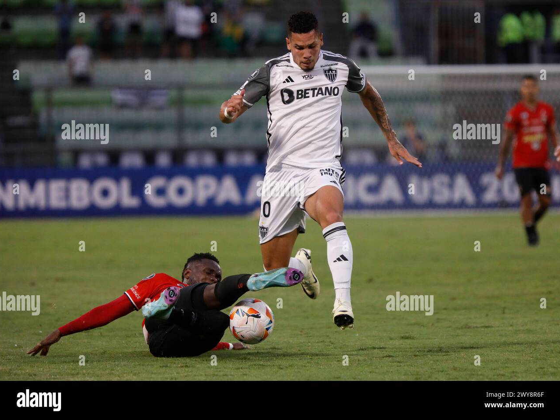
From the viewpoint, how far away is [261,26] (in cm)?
2555

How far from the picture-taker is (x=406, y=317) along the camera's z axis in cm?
840

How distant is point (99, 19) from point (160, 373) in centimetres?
2047

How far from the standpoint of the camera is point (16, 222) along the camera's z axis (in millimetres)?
19314

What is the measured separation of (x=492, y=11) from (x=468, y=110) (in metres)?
6.69

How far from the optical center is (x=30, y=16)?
1002 inches

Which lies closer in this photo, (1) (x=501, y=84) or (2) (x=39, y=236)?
(2) (x=39, y=236)

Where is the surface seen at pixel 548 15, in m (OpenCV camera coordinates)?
(9.01, -6.51, 29.33)

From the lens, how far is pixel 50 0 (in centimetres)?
2605

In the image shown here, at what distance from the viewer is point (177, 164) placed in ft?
67.9

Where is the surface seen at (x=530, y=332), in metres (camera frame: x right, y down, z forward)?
(2.09, 1.02, 7.31)

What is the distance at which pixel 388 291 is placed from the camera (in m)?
10.0

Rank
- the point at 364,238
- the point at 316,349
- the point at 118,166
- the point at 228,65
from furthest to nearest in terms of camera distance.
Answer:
the point at 228,65 → the point at 118,166 → the point at 364,238 → the point at 316,349

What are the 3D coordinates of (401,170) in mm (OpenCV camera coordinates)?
(2785, -900, 20031)

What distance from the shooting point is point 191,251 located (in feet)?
44.4

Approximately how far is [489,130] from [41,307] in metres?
14.9

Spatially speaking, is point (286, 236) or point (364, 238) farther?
point (364, 238)

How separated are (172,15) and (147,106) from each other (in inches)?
156

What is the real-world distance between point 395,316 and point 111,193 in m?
12.7

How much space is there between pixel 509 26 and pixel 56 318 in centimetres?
1909

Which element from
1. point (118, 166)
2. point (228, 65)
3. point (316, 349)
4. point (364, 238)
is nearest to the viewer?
point (316, 349)

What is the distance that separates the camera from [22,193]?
1977 centimetres

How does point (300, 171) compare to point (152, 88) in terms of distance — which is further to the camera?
point (152, 88)
